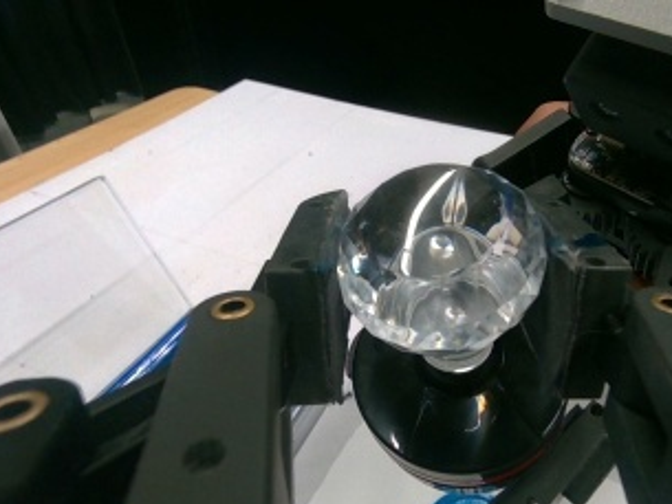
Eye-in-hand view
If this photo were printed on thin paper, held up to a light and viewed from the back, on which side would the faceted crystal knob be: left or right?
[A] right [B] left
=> B
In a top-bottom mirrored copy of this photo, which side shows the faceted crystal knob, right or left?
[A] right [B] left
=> A
